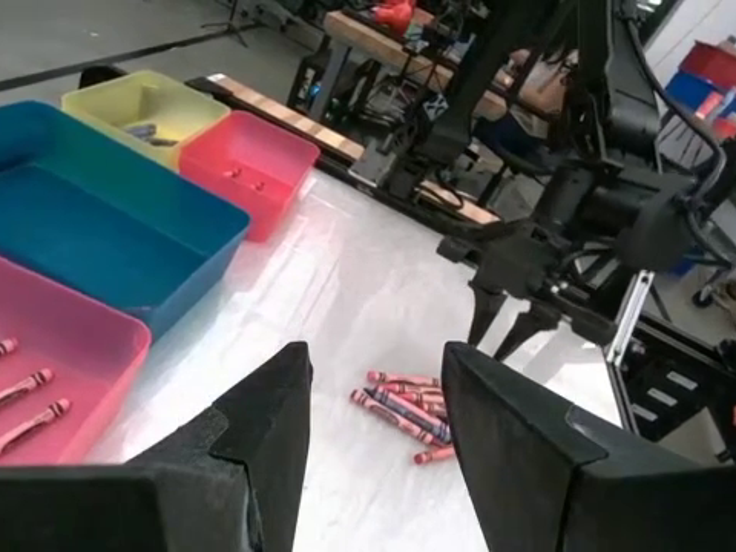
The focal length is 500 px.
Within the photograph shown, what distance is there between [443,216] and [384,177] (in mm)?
115

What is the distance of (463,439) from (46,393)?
1.076ft

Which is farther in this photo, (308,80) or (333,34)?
(308,80)

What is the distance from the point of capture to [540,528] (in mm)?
67

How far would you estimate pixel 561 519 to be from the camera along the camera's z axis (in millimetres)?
62

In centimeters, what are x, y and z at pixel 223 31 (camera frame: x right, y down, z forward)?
(-110.4, -185.8, 369.5)

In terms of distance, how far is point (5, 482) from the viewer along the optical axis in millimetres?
33

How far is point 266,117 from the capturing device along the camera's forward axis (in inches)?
32.70

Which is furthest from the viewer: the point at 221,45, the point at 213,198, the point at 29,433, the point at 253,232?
the point at 221,45

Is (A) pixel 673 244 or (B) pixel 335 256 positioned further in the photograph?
(B) pixel 335 256

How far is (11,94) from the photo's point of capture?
6.528ft

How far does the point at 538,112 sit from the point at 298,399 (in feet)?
6.83

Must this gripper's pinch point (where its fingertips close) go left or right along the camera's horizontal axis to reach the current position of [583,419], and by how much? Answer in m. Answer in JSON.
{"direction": "right", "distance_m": 0.028}

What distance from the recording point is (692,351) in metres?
0.79

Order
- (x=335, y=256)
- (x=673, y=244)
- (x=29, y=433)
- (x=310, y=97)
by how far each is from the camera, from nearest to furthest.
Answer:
1. (x=29, y=433)
2. (x=673, y=244)
3. (x=335, y=256)
4. (x=310, y=97)

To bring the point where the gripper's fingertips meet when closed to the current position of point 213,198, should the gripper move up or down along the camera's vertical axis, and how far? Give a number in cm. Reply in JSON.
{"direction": "up", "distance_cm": 9.6}

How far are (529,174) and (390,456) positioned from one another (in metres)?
2.14

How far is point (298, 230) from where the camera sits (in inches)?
24.41

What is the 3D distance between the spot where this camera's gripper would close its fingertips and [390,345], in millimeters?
419

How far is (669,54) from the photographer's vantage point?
371.8 centimetres

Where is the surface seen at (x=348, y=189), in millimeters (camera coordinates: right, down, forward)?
(-31, -135, 774)

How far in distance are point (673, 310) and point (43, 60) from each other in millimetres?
3651

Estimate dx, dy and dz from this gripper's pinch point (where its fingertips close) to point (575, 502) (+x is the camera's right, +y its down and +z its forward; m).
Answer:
(0.022, 0.006, -0.051)

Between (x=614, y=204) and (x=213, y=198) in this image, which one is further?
(x=213, y=198)

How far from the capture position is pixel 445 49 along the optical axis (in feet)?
6.23

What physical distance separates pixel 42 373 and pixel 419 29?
2.03 meters

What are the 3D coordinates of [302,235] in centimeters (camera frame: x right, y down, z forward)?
(-8.3, -5.1, 61.9)
